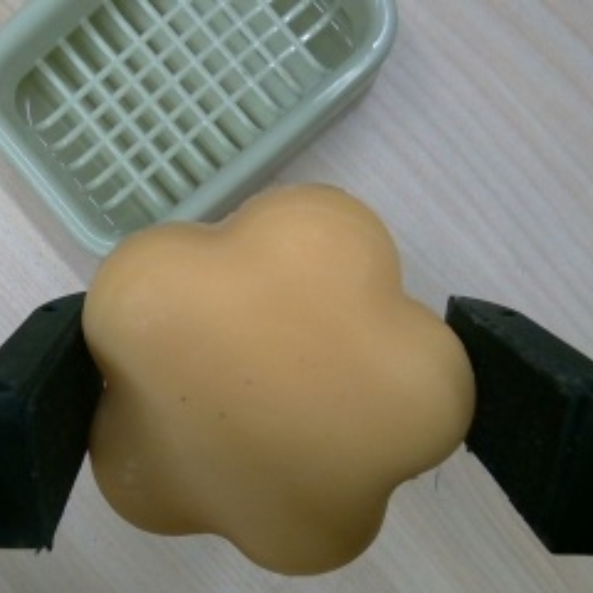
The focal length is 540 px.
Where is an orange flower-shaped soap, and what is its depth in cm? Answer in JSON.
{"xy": [287, 399], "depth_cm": 7.5}
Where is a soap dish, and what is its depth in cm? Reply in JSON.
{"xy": [147, 100], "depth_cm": 18.4}
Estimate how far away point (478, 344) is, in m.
0.087
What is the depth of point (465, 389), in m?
0.080
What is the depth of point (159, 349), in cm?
7.7
